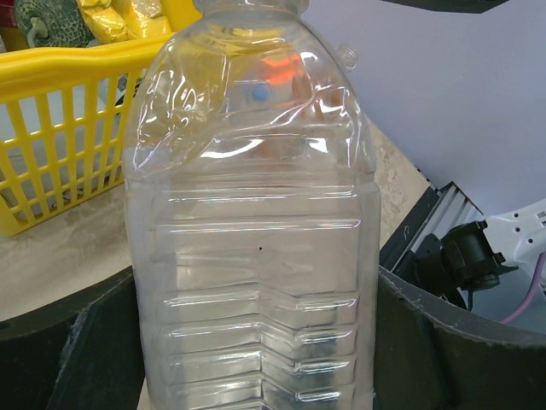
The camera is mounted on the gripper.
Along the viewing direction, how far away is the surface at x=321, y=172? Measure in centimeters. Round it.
Roughly 9 cm.
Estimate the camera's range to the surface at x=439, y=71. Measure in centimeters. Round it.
Roughly 65 cm.
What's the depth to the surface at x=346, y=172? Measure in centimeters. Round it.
Roughly 9 cm.
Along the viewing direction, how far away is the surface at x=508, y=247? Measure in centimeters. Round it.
Roughly 41 cm.
